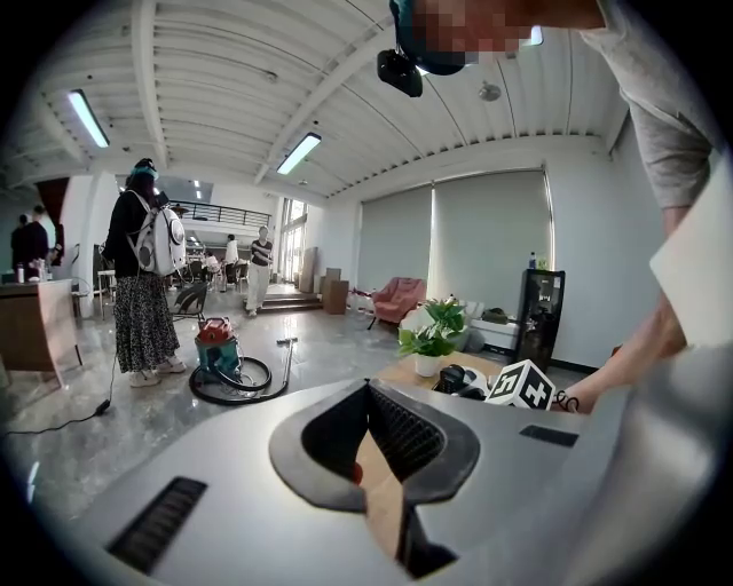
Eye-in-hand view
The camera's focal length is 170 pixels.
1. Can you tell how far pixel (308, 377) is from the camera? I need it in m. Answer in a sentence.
From where the picture was taken, pixel (308, 377) is about 1.30 meters away.
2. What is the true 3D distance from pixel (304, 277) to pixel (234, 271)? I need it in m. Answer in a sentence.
The segment joining pixel (304, 277) and pixel (234, 271) has a length of 1.78 meters.
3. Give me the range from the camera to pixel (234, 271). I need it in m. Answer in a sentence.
Pixel (234, 271) lies at roughly 3.35 meters from the camera.
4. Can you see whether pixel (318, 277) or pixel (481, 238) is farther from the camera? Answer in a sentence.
Looking at pixel (318, 277) and pixel (481, 238), the one further back is pixel (318, 277).
